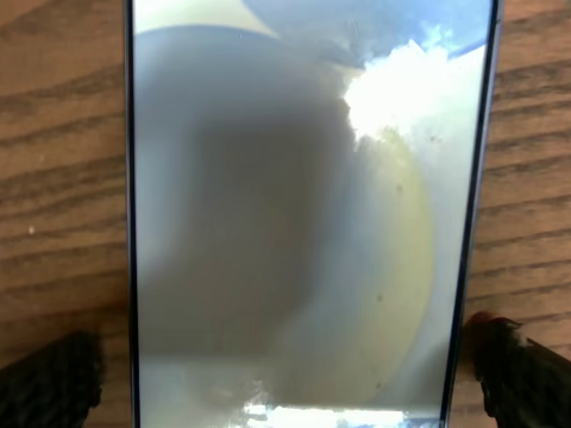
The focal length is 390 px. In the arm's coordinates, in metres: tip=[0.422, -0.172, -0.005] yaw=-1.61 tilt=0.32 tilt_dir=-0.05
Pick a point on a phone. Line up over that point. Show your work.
Phone: pixel (289, 203)
Where the gripper would land: (274, 351)
Error right in the image: about 0.003 m
Error up in the image: about 0.037 m
Image right, in the arm's axes = (cos(yaw), sin(yaw)) = (cos(-1.61), sin(-1.61)) = (-0.039, -0.999)
Image up, in the arm's axes = (-sin(yaw), cos(yaw)) = (0.999, -0.039)
Move = error right * image right + error up * image up = 0.003 * (-0.039, -0.999) + 0.037 * (0.999, -0.039) = (0.037, -0.004) m
Goal = tip + move = (0.422, -0.172) + (0.037, -0.004) = (0.459, -0.176) m
Length of the move = sqrt(0.037^2 + (-0.004)^2) = 0.037 m
Lined up already (within 0.02 m)? 0.037 >= 0.02, so no
